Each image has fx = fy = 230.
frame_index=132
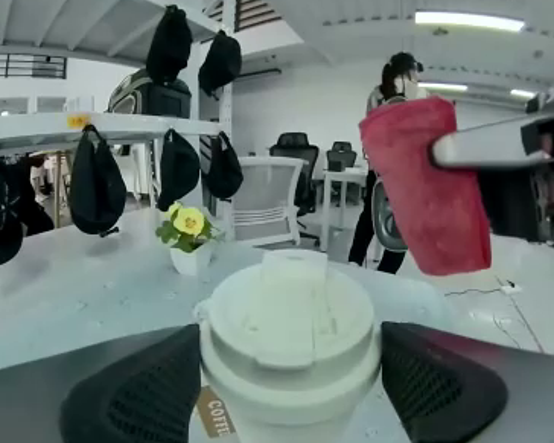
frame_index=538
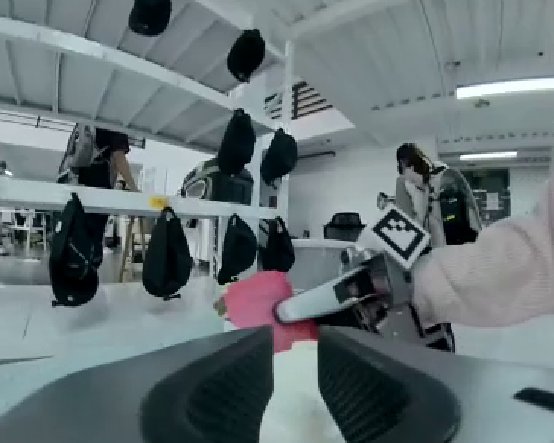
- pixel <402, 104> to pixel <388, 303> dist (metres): 3.843
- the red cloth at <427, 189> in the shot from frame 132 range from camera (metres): 0.148
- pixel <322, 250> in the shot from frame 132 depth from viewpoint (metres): 2.160
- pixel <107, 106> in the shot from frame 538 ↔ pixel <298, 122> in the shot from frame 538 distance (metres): 4.035
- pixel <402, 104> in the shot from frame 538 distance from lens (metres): 3.019
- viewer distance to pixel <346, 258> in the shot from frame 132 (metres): 2.057
